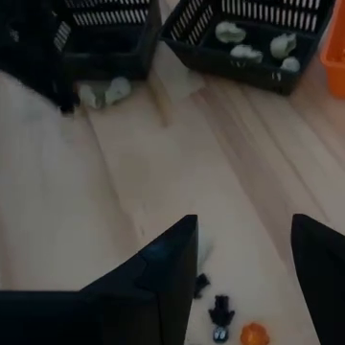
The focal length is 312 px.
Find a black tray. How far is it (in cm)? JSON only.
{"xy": [249, 39], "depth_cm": 35.7}
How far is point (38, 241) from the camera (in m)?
0.310
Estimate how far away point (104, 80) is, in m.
0.374
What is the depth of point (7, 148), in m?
0.365
